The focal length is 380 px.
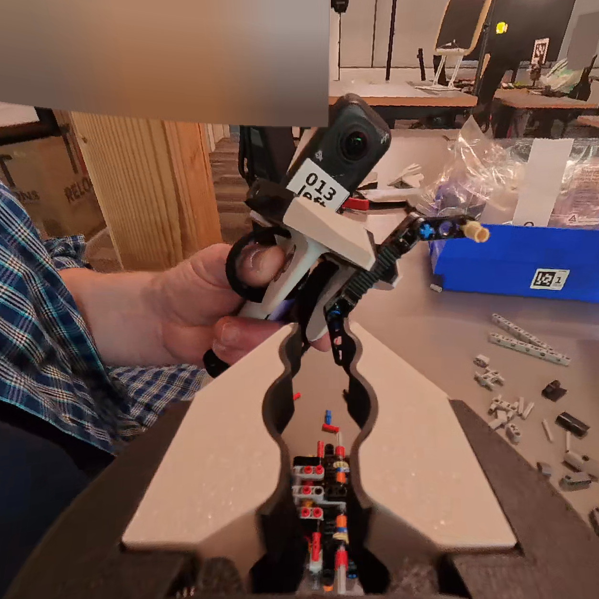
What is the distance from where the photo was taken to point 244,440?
7.9 cm

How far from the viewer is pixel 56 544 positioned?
0.194ft

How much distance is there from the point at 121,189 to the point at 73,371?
1.716ft

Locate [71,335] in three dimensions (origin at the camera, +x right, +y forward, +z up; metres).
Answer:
(-0.183, 0.320, -0.033)

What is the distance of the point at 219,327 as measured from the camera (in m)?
0.241

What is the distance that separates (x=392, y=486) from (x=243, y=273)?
0.550ft

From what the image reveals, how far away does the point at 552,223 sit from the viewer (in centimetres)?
48.0

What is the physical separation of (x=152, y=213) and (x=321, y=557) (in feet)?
2.308

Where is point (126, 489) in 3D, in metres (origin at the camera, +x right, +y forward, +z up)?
(-0.032, 0.068, -0.036)

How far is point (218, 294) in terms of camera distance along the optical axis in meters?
0.261

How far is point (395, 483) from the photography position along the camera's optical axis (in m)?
0.067

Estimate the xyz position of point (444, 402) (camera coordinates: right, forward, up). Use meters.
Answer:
(0.036, 0.089, -0.026)

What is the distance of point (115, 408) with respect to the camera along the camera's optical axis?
35.7 centimetres

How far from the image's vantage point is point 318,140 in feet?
0.917

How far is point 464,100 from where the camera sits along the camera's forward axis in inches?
71.34
